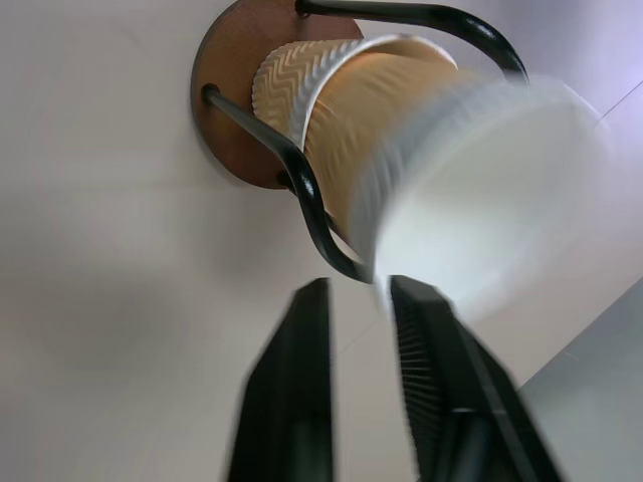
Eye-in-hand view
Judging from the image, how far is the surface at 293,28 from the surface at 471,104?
15.2 centimeters
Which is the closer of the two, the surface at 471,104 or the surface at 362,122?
the surface at 471,104
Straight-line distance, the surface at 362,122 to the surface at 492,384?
7.9 centimeters
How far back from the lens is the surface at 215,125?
21.5 centimeters
